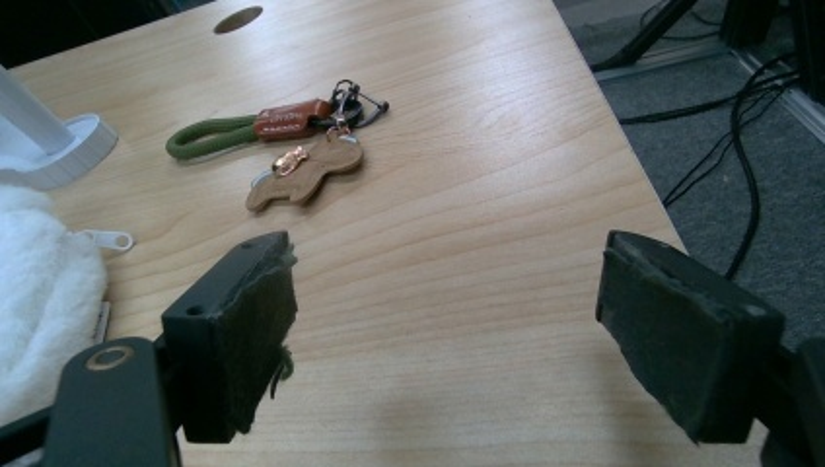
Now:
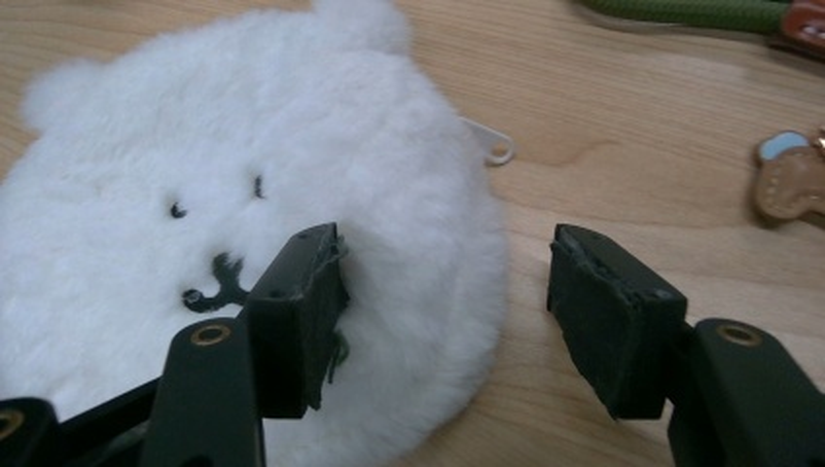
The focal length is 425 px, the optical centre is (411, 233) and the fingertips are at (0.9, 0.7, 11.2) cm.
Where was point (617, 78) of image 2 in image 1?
[196, 184]
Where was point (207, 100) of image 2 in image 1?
out of view
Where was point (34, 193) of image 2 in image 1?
out of view
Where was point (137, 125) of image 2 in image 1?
out of view
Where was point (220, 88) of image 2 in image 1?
out of view
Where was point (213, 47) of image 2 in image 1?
out of view
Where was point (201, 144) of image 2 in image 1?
out of view
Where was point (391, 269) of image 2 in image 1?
out of view
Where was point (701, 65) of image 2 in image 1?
[238, 162]
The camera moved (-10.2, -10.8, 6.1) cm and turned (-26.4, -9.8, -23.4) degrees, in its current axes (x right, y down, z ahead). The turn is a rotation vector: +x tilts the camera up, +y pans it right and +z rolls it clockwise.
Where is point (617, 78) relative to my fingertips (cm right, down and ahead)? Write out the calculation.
Match in image 1: (196, 184)
Lens distortion: small
With the camera's turn undone = (196, 184) rotated by (26.4, 9.8, 23.4) degrees = (328, -112)
Disparity in x = 328 - 617 = -289 px
Pixels from centre = 328 - 411 = -83 px
Depth = (focal length * move right - pixels from centre * move ahead) / disparity = (425 * (-10.2) - (-83) * 6.1) / (-289) = (-4335 - (-506.3)) / (-289) = -3828.7 / (-289) = 13.2 cm
Right of the camera = (x - centre x) * depth / focal length = (617 - 411) * 13.2 / 425 = 6.4 cm
Down from the camera = (y - centre y) * depth / focal length = (78 - 233) * 13.2 / 425 = -4.8 cm
Offset = (right, down, depth) - fingertips = (6.4, -4.8, 13.2) - (0.9, 0.7, 11.2) = (5.5, -5.5, 2.0) cm
Would the fingertips close on that exact spot? no
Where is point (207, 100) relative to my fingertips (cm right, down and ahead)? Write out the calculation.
Match in image 1: out of view, so can't triangulate
Depth by eye: about 10.3 cm
Right of the camera = (x - centre x) * depth / focal length = (207 - 411) * 10.3 / 425 = -4.9 cm
Down from the camera = (y - centre y) * depth / focal length = (100 - 233) * 10.3 / 425 = -3.2 cm
Offset = (right, down, depth) - fingertips = (-4.9, -3.2, 10.3) - (0.9, 0.7, 11.2) = (-5.8, -3.9, -0.9) cm
Would the fingertips close on that exact spot? no
